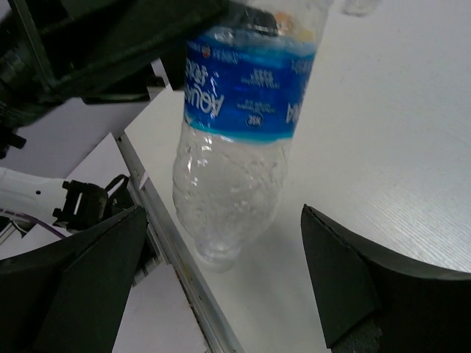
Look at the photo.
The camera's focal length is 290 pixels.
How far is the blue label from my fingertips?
~6.1 centimetres
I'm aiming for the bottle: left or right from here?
Right
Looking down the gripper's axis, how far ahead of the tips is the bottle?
~3.0 centimetres
